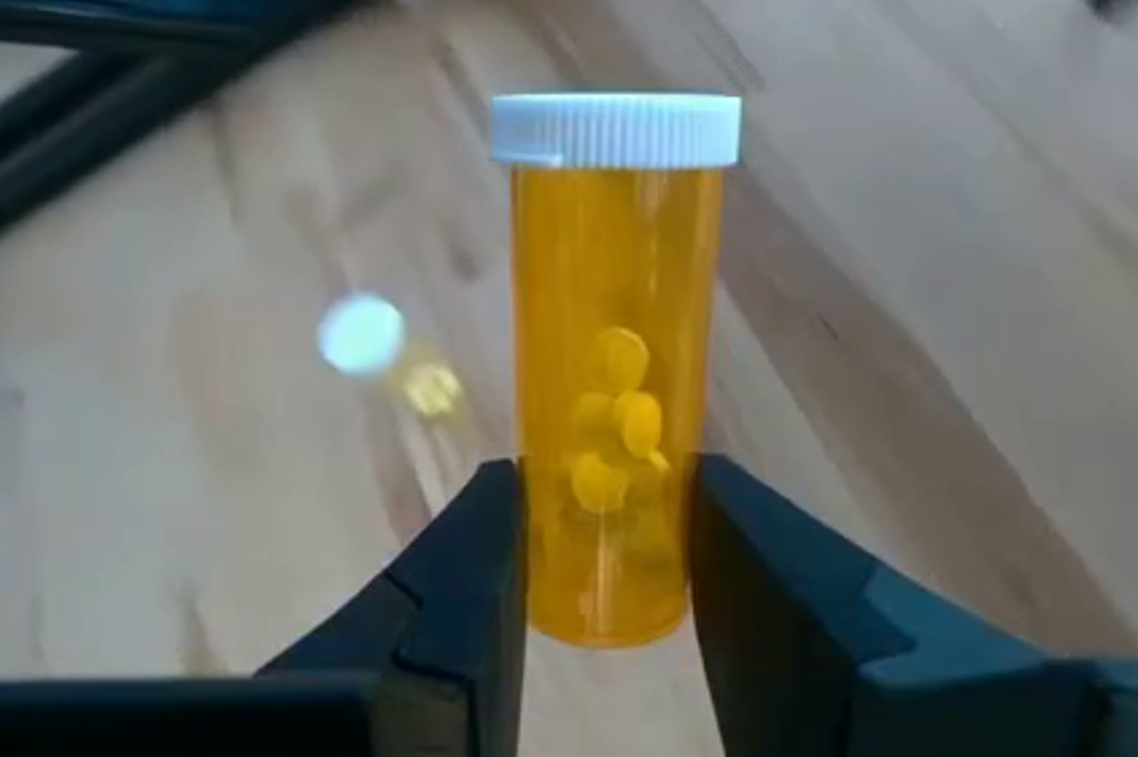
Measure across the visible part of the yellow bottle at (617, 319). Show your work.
Real size ≈ 5.9 cm
Edge pixels: (617, 95), (617, 645)
Apparent size = 645 - 95 = 550 px
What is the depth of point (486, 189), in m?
0.37
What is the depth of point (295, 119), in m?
0.42
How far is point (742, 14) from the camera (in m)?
0.36
